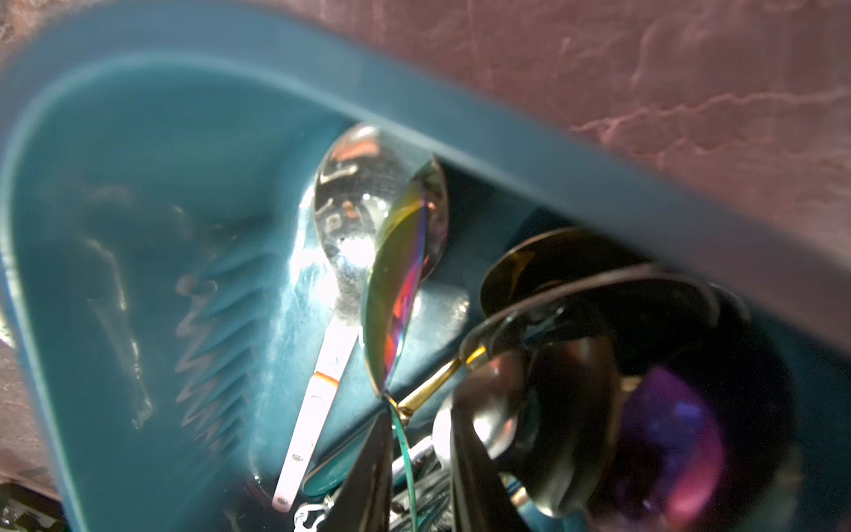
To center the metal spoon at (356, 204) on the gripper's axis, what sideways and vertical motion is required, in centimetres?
1.9 centimetres to the left, 6.3 centimetres up
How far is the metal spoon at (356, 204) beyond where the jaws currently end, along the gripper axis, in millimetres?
Approximately 21 millimetres
